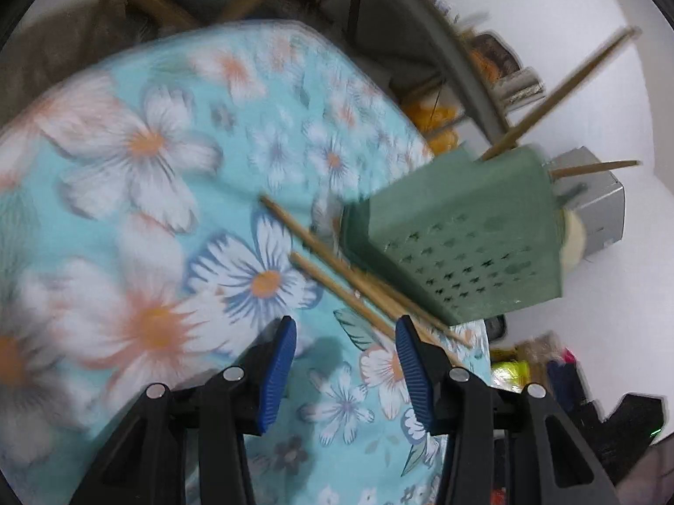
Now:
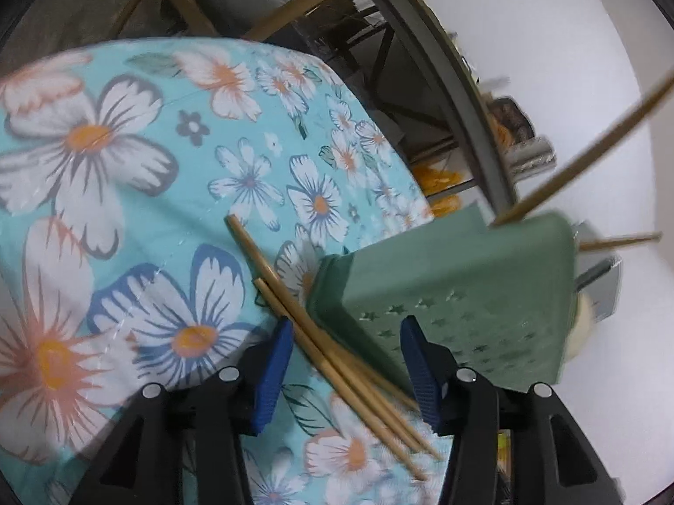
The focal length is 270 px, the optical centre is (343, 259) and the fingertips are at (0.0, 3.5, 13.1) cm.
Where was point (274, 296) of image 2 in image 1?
[314, 241]
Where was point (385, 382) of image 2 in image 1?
[412, 304]
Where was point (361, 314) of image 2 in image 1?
[385, 244]
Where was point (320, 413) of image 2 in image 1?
[365, 331]
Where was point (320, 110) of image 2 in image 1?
[313, 76]
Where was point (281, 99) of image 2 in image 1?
[280, 74]
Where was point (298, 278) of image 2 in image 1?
[329, 223]
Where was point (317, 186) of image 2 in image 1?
[328, 144]
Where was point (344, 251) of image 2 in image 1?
[360, 196]
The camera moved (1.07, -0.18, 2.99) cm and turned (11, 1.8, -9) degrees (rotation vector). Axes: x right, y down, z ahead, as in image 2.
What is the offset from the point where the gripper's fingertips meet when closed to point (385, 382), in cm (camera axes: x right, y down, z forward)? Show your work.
In image 1: (412, 304)
Lens distortion: too large to triangulate
Estimated depth: about 17.4 cm
Right of the camera: about 3.0 cm
Down from the camera: about 8.6 cm
From the fingertips = (right, down, depth) - fingertips = (3.0, 8.6, 17.4) - (0.0, 3.5, 13.1) = (3.0, 5.1, 4.3) cm
Between the fingers? no
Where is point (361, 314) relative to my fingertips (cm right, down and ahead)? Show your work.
In image 1: (385, 244)
Lens distortion: too large to triangulate
Estimated depth: about 13.8 cm
Right of the camera = (x - centre x) * depth / focal length = (361 - 343) * 13.8 / 270 = 0.9 cm
Down from the camera = (y - centre y) * depth / focal length = (314 - 259) * 13.8 / 270 = 2.8 cm
From the fingertips = (right, down, depth) - fingertips = (0.9, 2.8, 13.8) - (0.0, 3.5, 13.1) = (0.9, -0.7, 0.7) cm
Between the fingers? maybe
